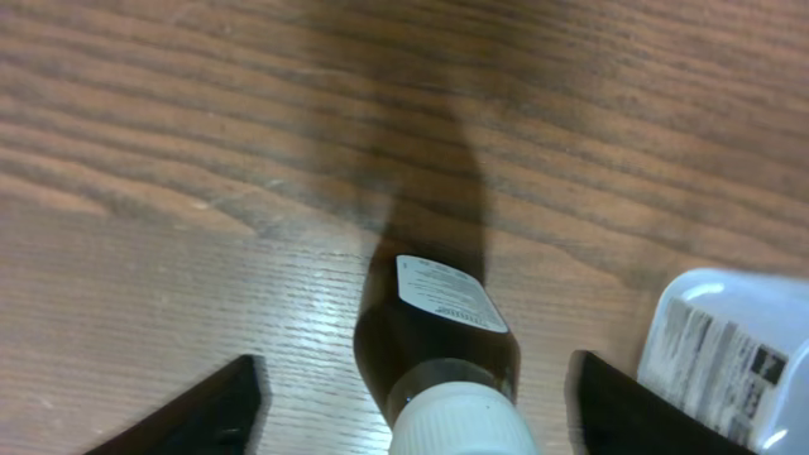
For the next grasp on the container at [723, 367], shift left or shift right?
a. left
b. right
b
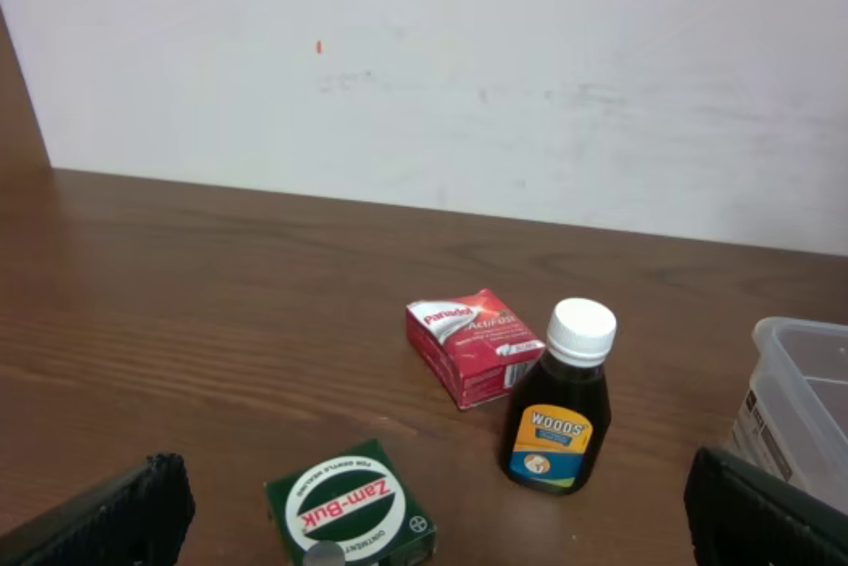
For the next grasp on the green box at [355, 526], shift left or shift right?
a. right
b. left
b
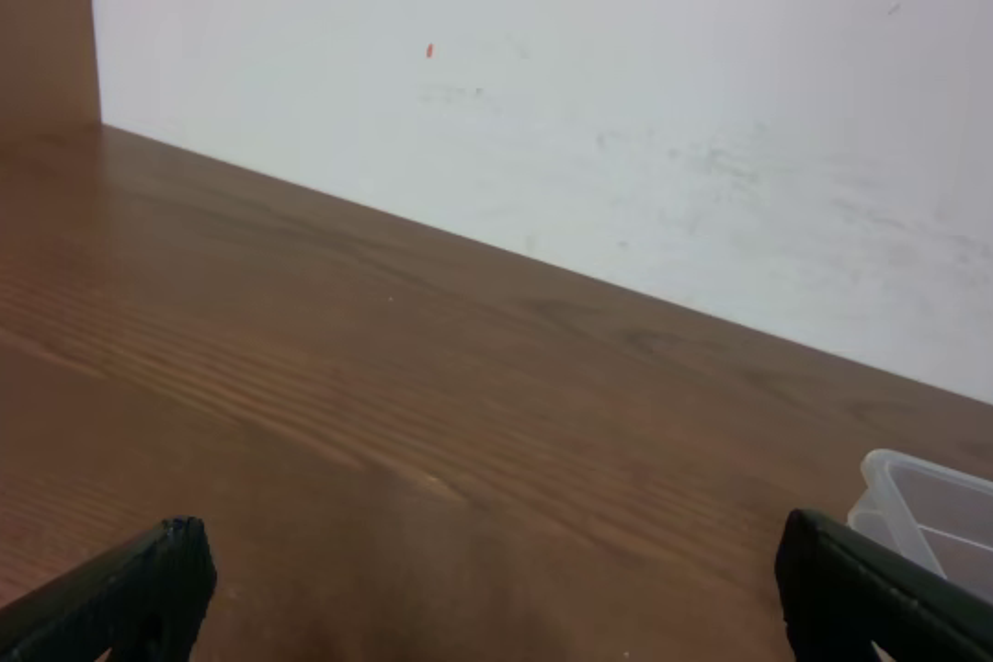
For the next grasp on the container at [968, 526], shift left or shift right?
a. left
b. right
b
